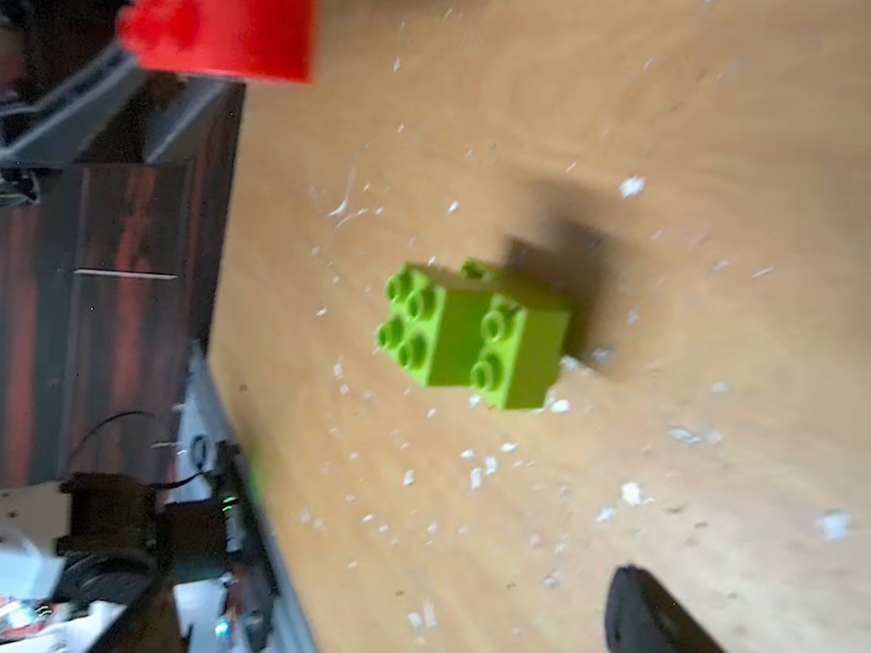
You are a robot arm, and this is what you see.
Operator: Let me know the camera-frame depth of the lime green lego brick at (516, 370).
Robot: about 18.2 cm
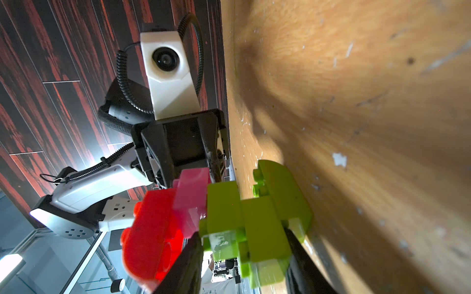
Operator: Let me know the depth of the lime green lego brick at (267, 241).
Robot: about 7.5 cm
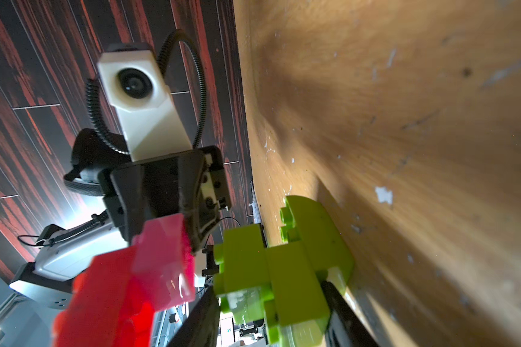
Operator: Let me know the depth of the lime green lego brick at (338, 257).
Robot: about 8.6 cm
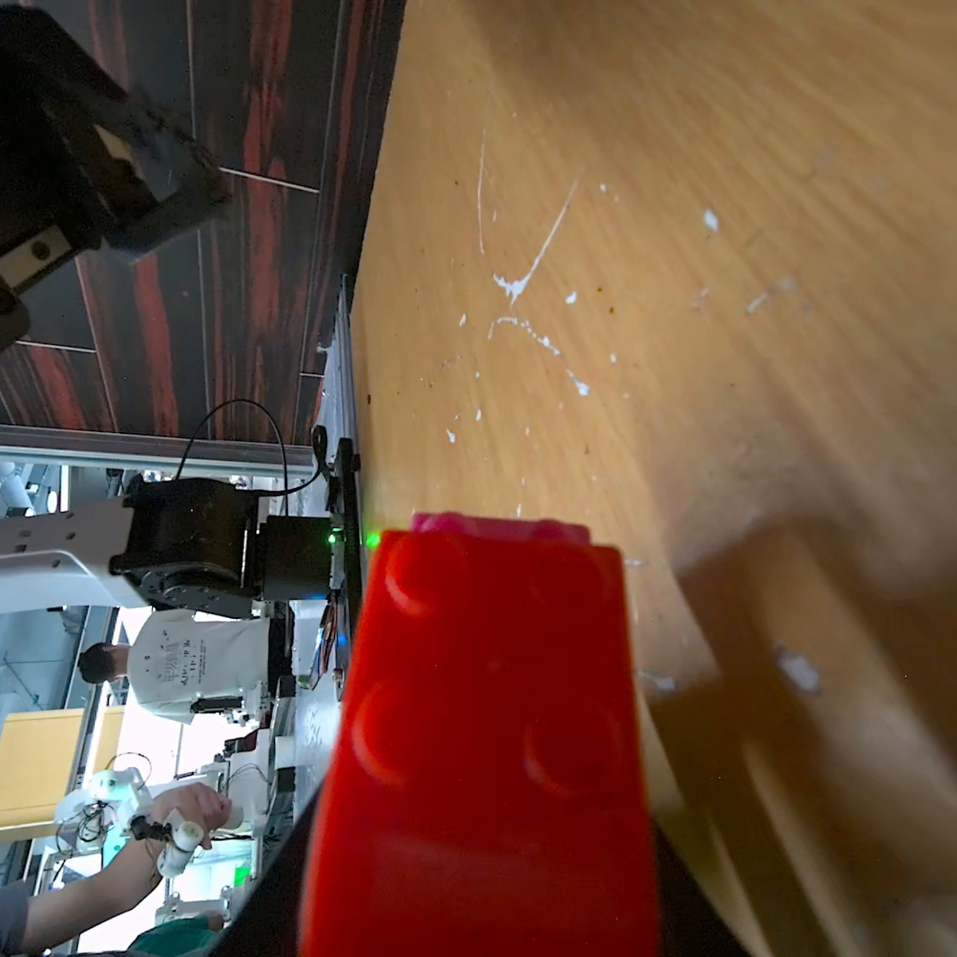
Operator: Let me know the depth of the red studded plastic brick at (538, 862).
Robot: about 5.6 cm
